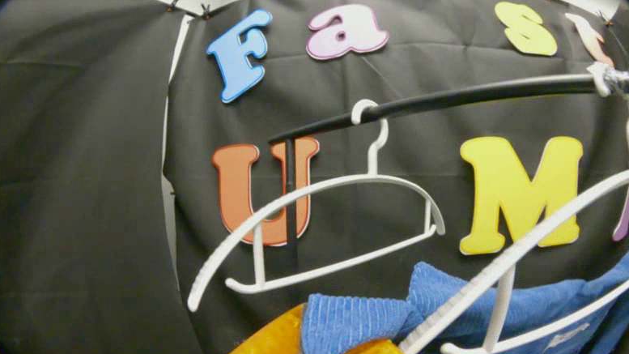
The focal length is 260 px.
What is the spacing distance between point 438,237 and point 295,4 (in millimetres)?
838

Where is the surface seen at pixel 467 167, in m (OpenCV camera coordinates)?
(0.325, -0.028, 0.482)

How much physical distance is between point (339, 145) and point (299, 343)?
531 mm

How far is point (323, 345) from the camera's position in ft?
0.266

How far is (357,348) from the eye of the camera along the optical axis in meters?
0.082

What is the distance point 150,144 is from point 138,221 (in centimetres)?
24.7

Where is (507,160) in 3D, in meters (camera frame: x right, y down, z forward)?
(0.409, -0.046, 0.437)

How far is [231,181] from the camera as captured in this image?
65.5 cm

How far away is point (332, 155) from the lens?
59.1 centimetres

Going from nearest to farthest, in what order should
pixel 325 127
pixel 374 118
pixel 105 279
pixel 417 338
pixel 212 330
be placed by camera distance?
1. pixel 417 338
2. pixel 374 118
3. pixel 325 127
4. pixel 105 279
5. pixel 212 330

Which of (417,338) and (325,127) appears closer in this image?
(417,338)

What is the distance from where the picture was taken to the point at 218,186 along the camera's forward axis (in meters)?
0.677

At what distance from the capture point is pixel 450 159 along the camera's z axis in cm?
49.7

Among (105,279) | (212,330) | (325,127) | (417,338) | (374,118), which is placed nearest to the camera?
(417,338)

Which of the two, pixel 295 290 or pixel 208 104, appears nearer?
pixel 295 290

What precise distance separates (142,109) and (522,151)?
0.985m

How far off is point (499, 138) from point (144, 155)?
888 millimetres

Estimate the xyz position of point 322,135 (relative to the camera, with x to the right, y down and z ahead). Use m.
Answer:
(0.019, -0.110, 0.599)

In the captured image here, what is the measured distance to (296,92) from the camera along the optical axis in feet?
2.035

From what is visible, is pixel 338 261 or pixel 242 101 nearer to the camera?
pixel 338 261

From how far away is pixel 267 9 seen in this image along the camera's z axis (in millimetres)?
660

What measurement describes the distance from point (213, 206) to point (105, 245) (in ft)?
1.100

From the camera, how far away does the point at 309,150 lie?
0.605 m
